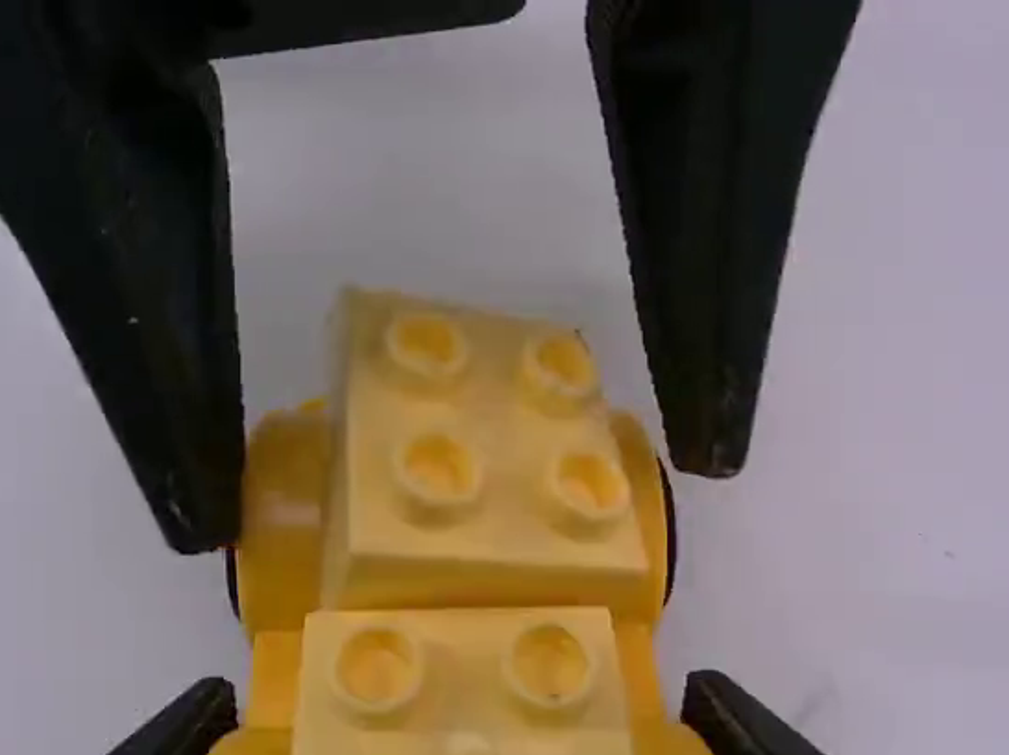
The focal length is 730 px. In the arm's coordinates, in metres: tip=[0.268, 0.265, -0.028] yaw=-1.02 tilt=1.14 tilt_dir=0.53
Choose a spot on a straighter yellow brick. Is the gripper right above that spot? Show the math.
Straighter yellow brick: pixel (464, 741)
Spot straight below the gripper: (467, 716)
Offset right in the picture ≈ -0.001 m
Offset up in the picture ≈ -0.012 m
Picture right, in the arm's axes = (cos(yaw), sin(yaw)) = (cos(-1.02), sin(-1.02)) = (0.523, -0.852)
Picture up, in the arm's axes = (-sin(yaw), cos(yaw)) = (0.852, 0.523)
Move = offset right * picture right + offset up * picture up = -0.001 * (0.523, -0.852) + (-0.012) * (0.852, 0.523) = (-0.011, -0.005) m
Target = tip + move = (0.268, 0.265) + (-0.011, -0.005) = (0.257, 0.260) m
Distance to move = sqrt((-0.011)^2 + (-0.005)^2) = 0.012 m
Lined up (within 0.02 m)? 0.012 < 0.02, so yes
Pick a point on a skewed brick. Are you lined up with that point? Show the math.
Skewed brick: pixel (479, 445)
Spot straight below the gripper: (467, 716)
Offset right in the picture ≈ -0.001 m
Offset up in the picture ≈ 0.018 m
Picture right, in the arm's axes = (cos(yaw), sin(yaw)) = (cos(-1.02), sin(-1.02)) = (0.523, -0.852)
Picture up, in the arm's axes = (-sin(yaw), cos(yaw)) = (0.852, 0.523)
Move = offset right * picture right + offset up * picture up = -0.001 * (0.523, -0.852) + 0.018 * (0.852, 0.523) = (0.015, 0.010) m
Target = tip + move = (0.268, 0.265) + (0.015, 0.010) = (0.283, 0.275) m
Distance to move = sqrt(0.015^2 + 0.010^2) = 0.018 m
Lined up (within 0.02 m)? 0.018 < 0.02, so yes
